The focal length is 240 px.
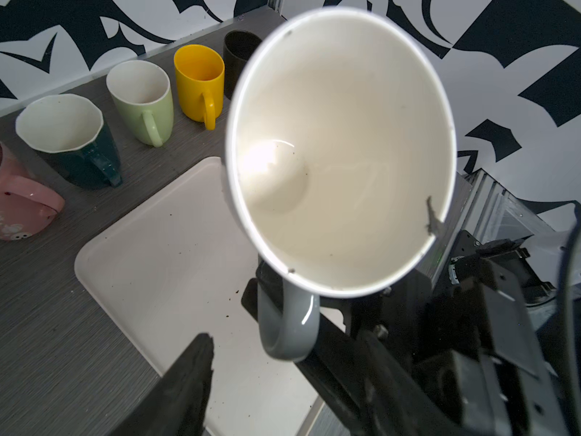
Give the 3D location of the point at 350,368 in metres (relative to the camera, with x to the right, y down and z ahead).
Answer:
(0.024, 0.056, 0.101)

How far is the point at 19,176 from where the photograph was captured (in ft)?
0.842

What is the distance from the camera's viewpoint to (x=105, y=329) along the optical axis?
0.313 m

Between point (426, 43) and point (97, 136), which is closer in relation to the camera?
point (97, 136)

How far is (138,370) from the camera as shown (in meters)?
0.310

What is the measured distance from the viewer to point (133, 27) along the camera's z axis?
18.21 inches

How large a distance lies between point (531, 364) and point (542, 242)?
1.261ft

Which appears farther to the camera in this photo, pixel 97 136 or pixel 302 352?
pixel 97 136

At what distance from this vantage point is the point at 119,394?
297 millimetres

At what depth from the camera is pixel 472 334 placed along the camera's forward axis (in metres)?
0.098

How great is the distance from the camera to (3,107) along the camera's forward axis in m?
0.386

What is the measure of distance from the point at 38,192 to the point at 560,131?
881 mm

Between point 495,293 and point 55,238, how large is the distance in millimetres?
472

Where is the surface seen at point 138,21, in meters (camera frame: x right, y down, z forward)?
(-0.306, -0.367, 0.462)

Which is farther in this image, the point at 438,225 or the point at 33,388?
the point at 33,388

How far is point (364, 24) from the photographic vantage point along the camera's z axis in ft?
0.248

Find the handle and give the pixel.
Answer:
(288,327)

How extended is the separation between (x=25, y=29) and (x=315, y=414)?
682 mm
